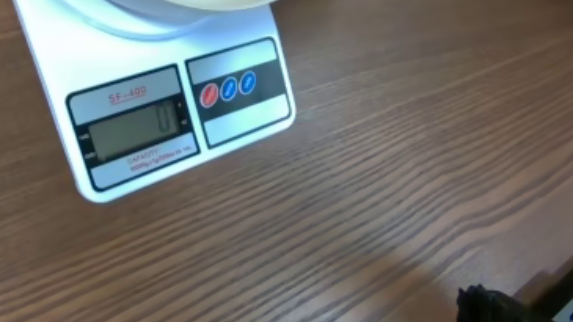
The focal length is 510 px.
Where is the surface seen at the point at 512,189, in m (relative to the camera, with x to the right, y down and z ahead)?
(0.211, 0.026, 0.505)

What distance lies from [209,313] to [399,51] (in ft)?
0.839

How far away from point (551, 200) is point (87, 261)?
46.0cm

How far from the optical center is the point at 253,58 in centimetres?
31.9

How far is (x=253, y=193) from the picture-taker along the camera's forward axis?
1.114 feet

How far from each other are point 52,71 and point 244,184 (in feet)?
0.460

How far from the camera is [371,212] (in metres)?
0.399

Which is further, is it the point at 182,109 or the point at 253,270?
the point at 253,270

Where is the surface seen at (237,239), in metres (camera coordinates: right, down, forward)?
(-0.032, 0.050, 0.331)

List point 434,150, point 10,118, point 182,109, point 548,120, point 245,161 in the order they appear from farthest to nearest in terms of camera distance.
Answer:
point 548,120 → point 434,150 → point 245,161 → point 182,109 → point 10,118

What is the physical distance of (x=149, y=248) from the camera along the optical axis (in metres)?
0.297

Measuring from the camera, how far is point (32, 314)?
258mm

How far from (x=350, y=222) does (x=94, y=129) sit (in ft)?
0.668

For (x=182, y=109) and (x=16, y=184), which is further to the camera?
(x=182, y=109)

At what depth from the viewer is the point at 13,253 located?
25.4 centimetres

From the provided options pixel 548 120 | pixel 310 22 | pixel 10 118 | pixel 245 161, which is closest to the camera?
pixel 10 118

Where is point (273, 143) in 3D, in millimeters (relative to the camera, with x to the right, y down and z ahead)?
(-9, -12, 350)

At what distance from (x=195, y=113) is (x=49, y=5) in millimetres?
99

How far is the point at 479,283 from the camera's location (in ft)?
1.541

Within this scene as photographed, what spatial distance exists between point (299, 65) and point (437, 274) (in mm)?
210

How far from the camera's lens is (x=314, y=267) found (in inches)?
14.40

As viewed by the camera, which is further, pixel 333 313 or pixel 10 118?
pixel 333 313

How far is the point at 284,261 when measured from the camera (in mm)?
352
